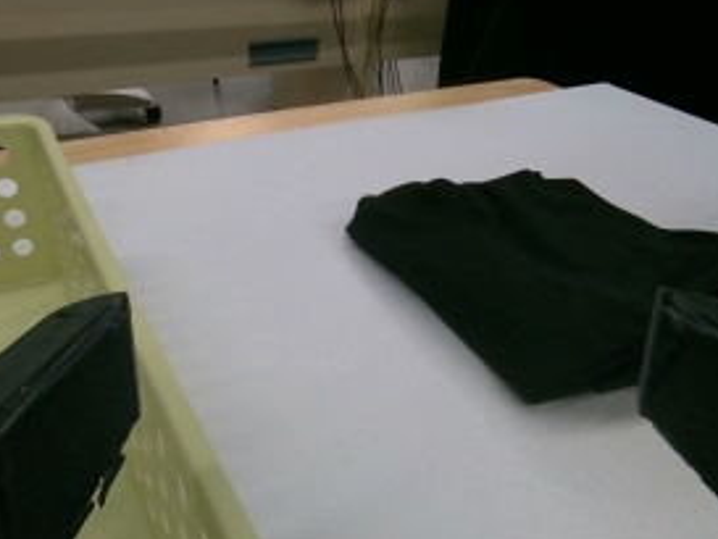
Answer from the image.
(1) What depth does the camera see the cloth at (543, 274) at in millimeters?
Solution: 304
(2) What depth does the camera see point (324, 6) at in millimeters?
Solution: 1511
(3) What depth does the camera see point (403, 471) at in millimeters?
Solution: 213
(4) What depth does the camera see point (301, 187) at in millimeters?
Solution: 394
